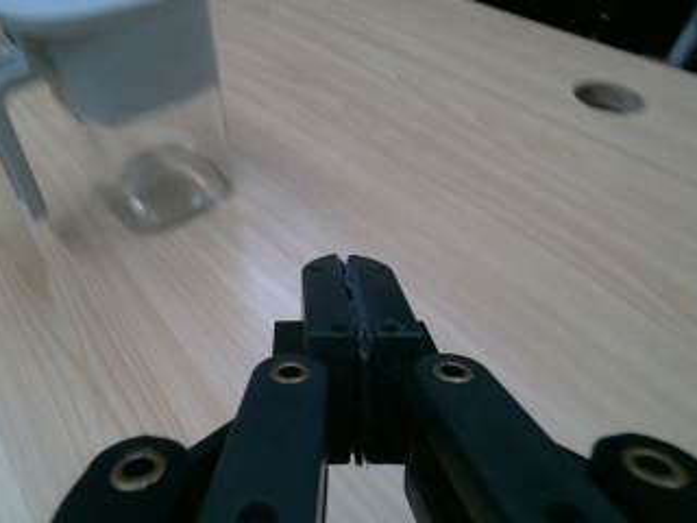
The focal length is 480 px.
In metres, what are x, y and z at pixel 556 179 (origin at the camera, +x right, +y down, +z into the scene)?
(0.127, -0.050, 0.304)

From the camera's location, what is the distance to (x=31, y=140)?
305mm

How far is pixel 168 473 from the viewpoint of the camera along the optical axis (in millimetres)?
53

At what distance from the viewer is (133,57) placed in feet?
0.61

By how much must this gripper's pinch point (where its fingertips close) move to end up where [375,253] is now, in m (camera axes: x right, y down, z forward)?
(0.016, -0.010, 0.139)

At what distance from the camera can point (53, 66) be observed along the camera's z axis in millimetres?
179

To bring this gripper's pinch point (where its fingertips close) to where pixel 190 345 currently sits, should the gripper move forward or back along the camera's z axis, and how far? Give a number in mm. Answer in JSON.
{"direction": "forward", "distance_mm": 94}

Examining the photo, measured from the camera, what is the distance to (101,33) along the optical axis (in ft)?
0.57

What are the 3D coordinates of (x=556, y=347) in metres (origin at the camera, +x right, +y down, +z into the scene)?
(0.092, 0.038, 0.219)

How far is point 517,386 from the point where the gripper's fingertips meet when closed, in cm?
12.5

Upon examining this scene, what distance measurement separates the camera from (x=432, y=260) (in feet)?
0.82

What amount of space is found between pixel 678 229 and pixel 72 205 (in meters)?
0.34

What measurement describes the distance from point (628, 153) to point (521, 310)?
0.549 ft

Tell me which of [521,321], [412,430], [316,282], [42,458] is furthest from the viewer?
[521,321]

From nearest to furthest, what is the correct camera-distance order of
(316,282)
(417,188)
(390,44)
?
(316,282) → (417,188) → (390,44)

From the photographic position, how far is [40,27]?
6.38 inches

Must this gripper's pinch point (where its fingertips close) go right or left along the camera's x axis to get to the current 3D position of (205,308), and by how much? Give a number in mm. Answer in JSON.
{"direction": "left", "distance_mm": 66}

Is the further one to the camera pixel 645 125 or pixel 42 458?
pixel 645 125

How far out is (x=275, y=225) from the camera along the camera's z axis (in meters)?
0.26

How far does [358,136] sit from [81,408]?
236 mm

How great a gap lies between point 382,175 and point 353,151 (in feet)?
0.10

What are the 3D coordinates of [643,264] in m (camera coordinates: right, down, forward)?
(0.151, 0.002, 0.257)

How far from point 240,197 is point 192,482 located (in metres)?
0.23

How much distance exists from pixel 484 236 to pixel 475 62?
0.22m

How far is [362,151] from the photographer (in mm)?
317

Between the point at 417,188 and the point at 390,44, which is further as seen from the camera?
the point at 390,44
